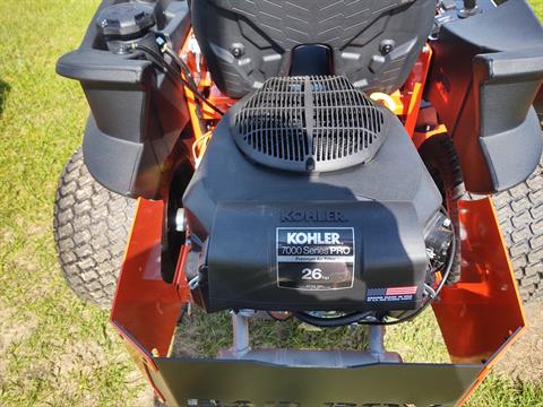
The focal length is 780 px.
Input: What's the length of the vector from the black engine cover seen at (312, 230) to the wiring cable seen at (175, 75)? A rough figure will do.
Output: About 49 centimetres.
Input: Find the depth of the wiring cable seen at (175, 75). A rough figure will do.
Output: The wiring cable seen at (175, 75) sits about 148 centimetres away.
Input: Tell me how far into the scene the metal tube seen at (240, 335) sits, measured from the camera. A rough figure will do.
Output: 144 centimetres or so.
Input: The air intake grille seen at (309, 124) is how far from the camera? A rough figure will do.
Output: Close to 127 centimetres.
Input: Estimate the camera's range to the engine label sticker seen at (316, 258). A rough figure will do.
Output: 117 centimetres, roughly.
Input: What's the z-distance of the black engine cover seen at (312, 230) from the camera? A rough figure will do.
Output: The depth is 117 centimetres.
